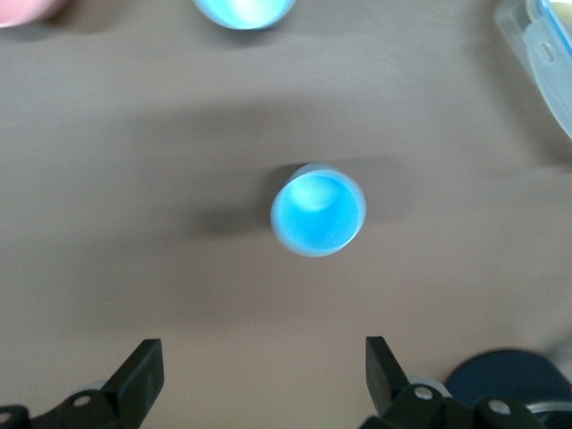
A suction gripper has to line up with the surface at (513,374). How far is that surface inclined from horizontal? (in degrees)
87 deg

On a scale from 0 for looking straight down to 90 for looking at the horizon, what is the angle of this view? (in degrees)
20 deg

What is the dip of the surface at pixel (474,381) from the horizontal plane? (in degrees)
87 deg

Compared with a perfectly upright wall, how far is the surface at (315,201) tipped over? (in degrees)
84 deg

